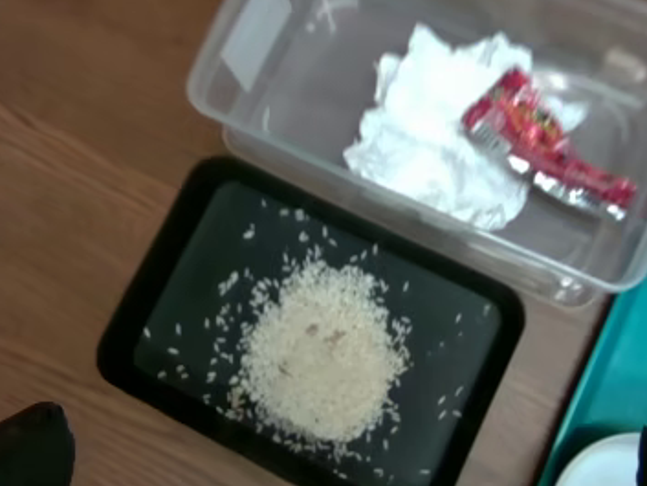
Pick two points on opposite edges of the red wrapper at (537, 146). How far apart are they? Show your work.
True size ≈ 12.2 cm
Opposite edges: (487, 93), (602, 213)
Size in the image = √((602 - 487)² + (213 - 93)²) = 166 px
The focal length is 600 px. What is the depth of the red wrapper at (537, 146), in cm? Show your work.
Depth = focal length · true size / size in the image = 600 · 12.2 / 166 = 44.1 cm
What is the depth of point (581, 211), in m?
0.458
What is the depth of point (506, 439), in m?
0.438
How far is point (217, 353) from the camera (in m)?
0.462
